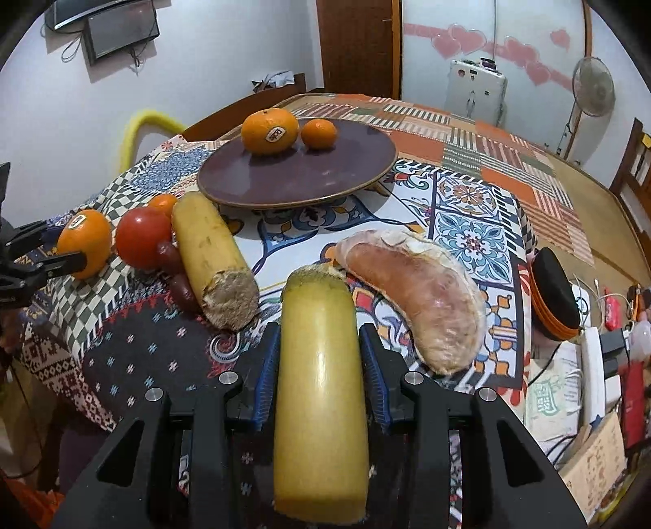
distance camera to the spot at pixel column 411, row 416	6.5 centimeters
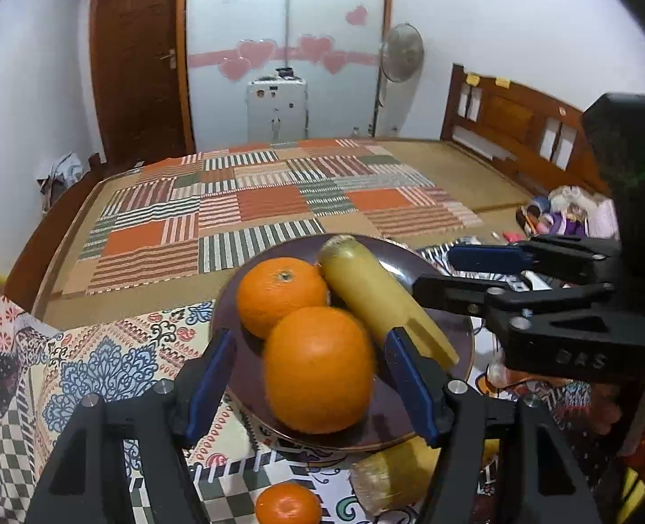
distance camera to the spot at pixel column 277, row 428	13.0 centimeters
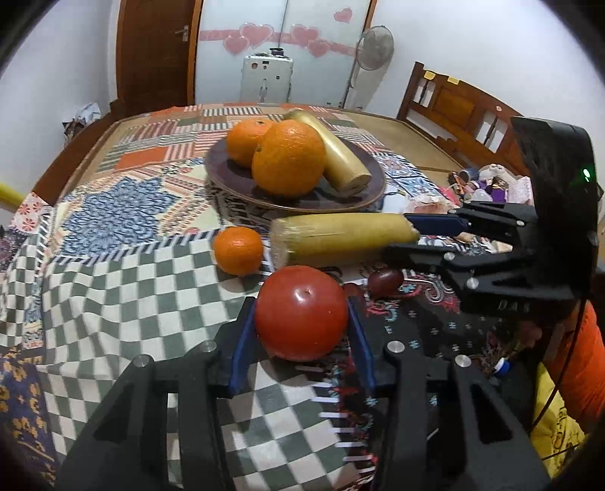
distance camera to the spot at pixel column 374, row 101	176.7 centimeters
